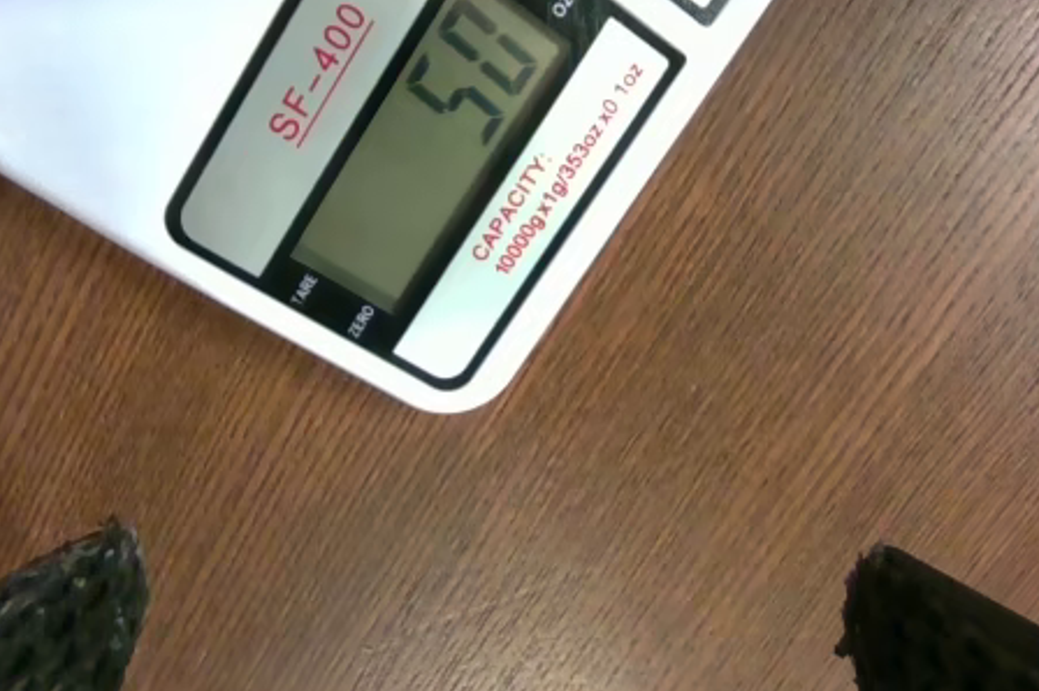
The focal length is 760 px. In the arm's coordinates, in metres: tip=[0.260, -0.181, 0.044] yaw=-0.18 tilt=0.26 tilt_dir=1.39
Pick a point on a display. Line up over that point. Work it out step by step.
Display: pixel (485, 61)
Where the gripper would land: (505, 430)
Error right in the picture ≈ -0.003 m
Error up in the picture ≈ 0.068 m
Picture right, in the arm's axes = (cos(yaw), sin(yaw)) = (cos(-0.18), sin(-0.18)) = (0.984, -0.179)
Picture up, in the arm's axes = (-sin(yaw), cos(yaw)) = (0.179, 0.984)
Move = error right * picture right + error up * picture up = -0.003 * (0.984, -0.179) + 0.068 * (0.179, 0.984) = (0.009, 0.067) m
Goal = tip + move = (0.260, -0.181) + (0.009, 0.067) = (0.269, -0.114) m
Length of the move = sqrt(0.009^2 + 0.067^2) = 0.068 m
Lined up to begin with (within 0.02 m)? 0.068 >= 0.02, so no
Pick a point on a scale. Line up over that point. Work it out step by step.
Scale: pixel (351, 96)
Where the gripper would land: (505, 430)
Error right in the picture ≈ -0.024 m
Error up in the picture ≈ 0.062 m
Picture right, in the arm's axes = (cos(yaw), sin(yaw)) = (cos(-0.18), sin(-0.18)) = (0.984, -0.179)
Picture up, in the arm's axes = (-sin(yaw), cos(yaw)) = (0.179, 0.984)
Move = error right * picture right + error up * picture up = -0.024 * (0.984, -0.179) + 0.062 * (0.179, 0.984) = (-0.013, 0.065) m
Goal = tip + move = (0.260, -0.181) + (-0.013, 0.065) = (0.247, -0.116) m
Length of the move = sqrt((-0.013)^2 + 0.065^2) = 0.066 m
Lined up to begin with (within 0.02 m)? 0.066 >= 0.02, so no
